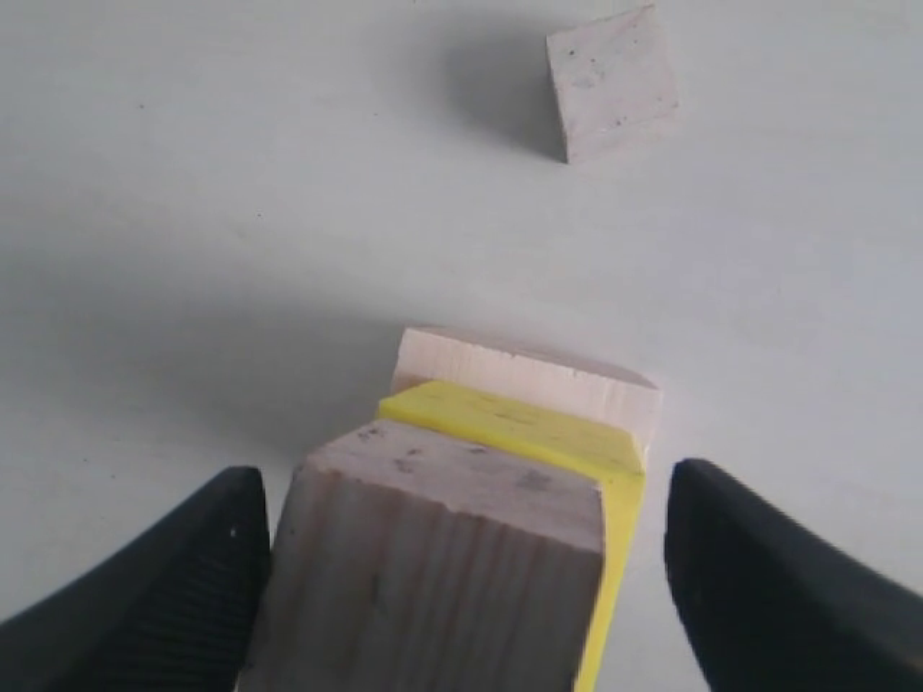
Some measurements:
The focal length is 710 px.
gap fingertips the smallest cube @ column 613, row 80: 181 mm
